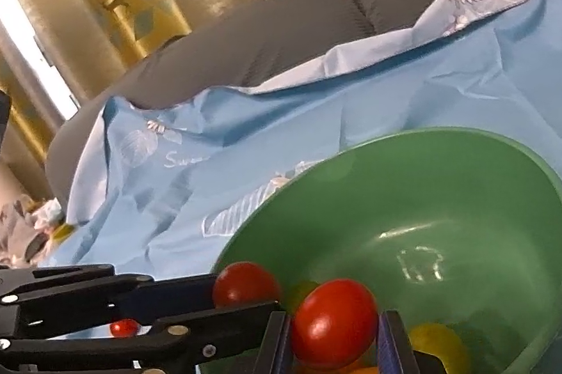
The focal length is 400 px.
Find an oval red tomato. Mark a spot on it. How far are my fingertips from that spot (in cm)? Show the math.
Where the fingertips would meet: pixel (338, 329), depth: about 12.9 cm
Oval red tomato: pixel (338, 318), depth: about 11.0 cm
Forward = object depth - fingertip depth = 11.0 - 12.9 = -1.9 cm
Right of the fingertips: about 0.0 cm
Down from the fingertips: about -0.9 cm
Straight-line distance = sqrt(forward^2 + right^2 + down^2) = sqrt((-1.9)^2 + 0.0^2 + (-0.9)^2) = 2.1 cm
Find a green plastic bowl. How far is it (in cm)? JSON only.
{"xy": [459, 228], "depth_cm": 26.1}
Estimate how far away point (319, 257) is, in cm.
29.2
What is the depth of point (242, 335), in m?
0.14
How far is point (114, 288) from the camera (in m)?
0.15
